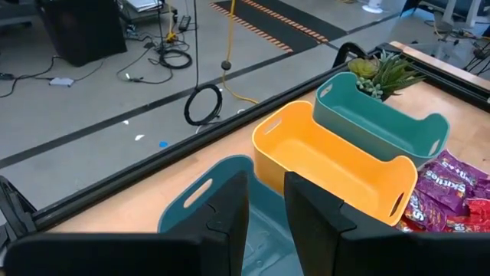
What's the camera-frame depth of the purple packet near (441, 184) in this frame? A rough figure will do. 39 centimeters
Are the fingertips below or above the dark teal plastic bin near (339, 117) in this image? below
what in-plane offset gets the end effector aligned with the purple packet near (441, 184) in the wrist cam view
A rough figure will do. 30 centimeters to the right and 14 centimeters down
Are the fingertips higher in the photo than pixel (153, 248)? yes
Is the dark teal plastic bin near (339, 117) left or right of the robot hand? right
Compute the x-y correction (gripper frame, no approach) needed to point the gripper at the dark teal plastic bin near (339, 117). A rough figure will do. 13 centimeters to the right and 4 centimeters down
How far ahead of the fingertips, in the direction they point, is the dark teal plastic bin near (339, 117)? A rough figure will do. 28 centimeters
